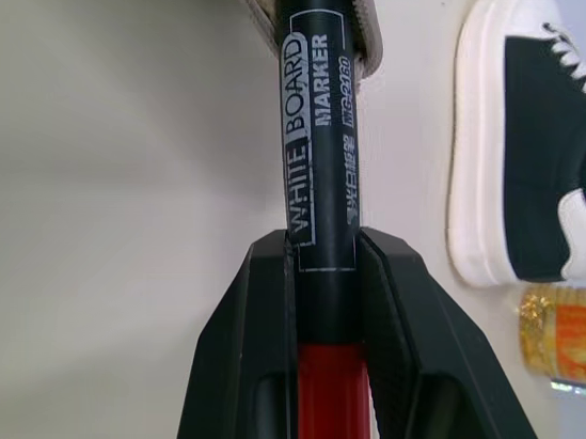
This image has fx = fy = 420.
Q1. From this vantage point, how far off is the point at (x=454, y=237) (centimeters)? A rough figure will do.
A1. 32 centimeters

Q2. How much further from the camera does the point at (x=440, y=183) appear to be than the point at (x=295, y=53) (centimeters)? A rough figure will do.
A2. 22 centimeters

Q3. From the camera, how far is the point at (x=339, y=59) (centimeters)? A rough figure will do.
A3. 9 centimeters

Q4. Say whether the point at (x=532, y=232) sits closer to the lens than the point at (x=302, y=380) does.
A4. no

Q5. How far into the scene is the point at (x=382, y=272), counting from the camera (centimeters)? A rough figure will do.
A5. 8 centimeters

